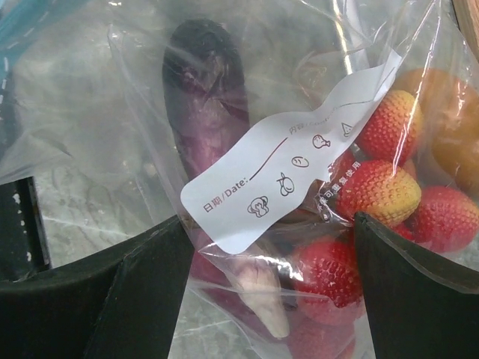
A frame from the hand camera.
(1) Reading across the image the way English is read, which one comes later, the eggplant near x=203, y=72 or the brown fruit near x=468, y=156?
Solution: the brown fruit
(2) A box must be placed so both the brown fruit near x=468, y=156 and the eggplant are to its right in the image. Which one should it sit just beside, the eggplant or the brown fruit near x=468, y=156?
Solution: the eggplant
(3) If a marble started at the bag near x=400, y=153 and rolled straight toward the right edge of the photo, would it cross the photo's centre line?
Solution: no
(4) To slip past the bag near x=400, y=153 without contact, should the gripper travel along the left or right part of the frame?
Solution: left
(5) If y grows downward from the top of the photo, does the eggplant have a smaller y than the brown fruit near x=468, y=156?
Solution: yes
